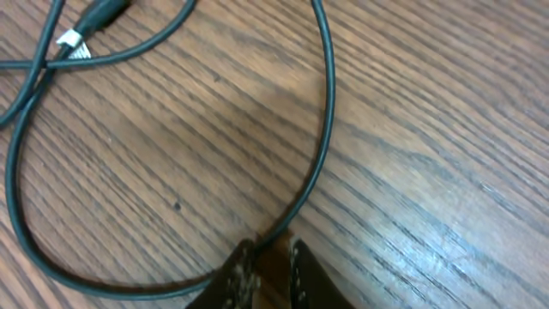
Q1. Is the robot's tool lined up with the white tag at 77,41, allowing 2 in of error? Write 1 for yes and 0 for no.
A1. 0

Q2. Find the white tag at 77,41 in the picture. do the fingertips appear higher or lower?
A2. Lower.

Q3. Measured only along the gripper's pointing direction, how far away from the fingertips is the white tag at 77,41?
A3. 2.4 in.

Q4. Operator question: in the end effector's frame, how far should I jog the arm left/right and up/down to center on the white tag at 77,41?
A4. 3.4 in to the left, 2.5 in up.

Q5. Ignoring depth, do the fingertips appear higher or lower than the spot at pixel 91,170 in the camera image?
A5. Lower.

